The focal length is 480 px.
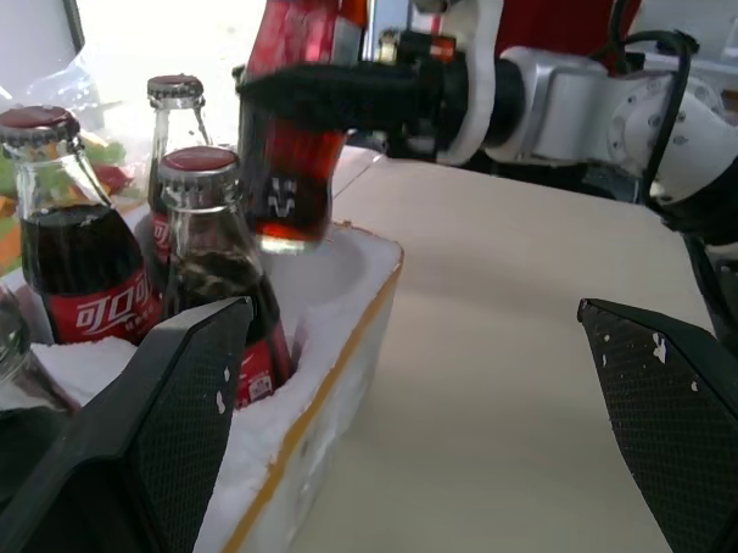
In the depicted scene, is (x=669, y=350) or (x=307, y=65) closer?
(x=669, y=350)

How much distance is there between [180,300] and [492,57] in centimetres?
17.5

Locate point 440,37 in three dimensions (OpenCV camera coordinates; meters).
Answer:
(0.034, -0.114, 0.227)

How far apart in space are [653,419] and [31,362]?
5.24 inches

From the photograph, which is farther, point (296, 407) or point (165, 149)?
point (165, 149)

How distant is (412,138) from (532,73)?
0.068 metres

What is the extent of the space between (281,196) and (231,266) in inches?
2.34

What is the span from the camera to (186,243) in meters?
0.175

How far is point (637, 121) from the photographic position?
0.240 m

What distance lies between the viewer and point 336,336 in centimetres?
22.1

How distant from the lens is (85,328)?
21.2 centimetres

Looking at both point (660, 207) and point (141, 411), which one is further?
point (660, 207)

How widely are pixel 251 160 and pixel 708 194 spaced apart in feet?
0.775

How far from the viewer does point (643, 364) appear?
79 millimetres

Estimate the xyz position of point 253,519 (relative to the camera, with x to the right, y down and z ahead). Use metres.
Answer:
(-0.039, 0.082, 0.161)

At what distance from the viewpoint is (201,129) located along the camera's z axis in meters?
0.262

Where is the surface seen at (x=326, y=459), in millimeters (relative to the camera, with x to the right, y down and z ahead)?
(-23, 99, 259)

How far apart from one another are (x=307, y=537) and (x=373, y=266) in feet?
0.475

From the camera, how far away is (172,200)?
6.59 inches

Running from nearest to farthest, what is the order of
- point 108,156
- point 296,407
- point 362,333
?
point 296,407 < point 362,333 < point 108,156

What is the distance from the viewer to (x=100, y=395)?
64mm

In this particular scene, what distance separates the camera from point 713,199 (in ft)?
0.824

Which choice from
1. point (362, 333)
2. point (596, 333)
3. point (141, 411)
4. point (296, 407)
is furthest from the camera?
point (362, 333)
